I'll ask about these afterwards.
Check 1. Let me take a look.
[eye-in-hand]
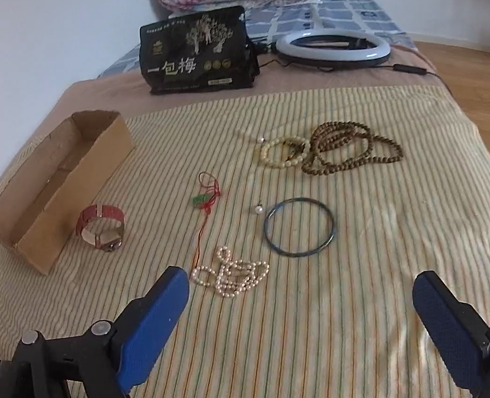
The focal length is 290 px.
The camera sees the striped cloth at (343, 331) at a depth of 20 centimeters.
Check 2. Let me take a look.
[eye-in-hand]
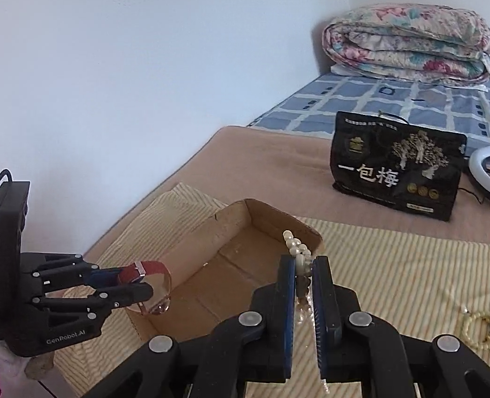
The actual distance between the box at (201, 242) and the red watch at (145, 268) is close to 20 centimeters.
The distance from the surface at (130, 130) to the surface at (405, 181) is 57 centimeters.
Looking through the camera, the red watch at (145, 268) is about 25 centimeters away.
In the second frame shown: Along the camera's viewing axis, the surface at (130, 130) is 60 centimeters out.
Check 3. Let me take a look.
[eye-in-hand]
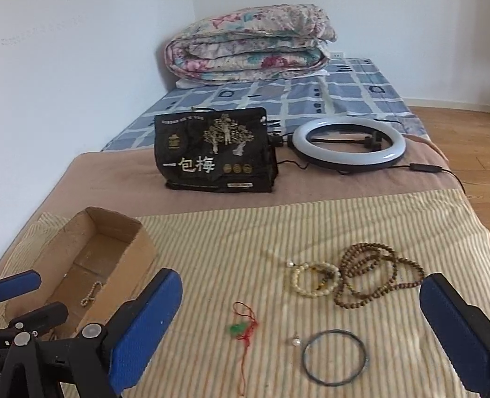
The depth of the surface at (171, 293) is 10 centimeters.
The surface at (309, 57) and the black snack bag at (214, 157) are 83 centimeters apart.
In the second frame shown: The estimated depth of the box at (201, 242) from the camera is 45 centimeters.
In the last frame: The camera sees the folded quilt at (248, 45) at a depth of 109 centimeters.
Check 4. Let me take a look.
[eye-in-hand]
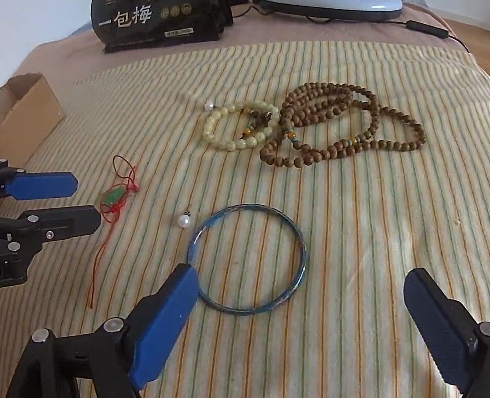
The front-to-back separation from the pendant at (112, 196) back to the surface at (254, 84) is 5 centimeters.
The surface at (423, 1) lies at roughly 44 centimeters from the camera.
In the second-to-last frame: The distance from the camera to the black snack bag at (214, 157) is 52 centimeters.
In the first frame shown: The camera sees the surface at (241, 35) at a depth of 44 centimeters.
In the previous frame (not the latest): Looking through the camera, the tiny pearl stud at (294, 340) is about 29 centimeters away.
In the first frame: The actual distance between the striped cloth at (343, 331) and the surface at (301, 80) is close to 42 centimeters.
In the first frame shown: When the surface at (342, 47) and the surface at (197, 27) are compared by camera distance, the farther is the surface at (342, 47).
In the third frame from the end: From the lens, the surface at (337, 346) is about 7 centimeters away.
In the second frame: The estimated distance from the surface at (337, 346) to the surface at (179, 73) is 71 centimeters.
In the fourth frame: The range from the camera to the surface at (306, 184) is 19 centimeters.
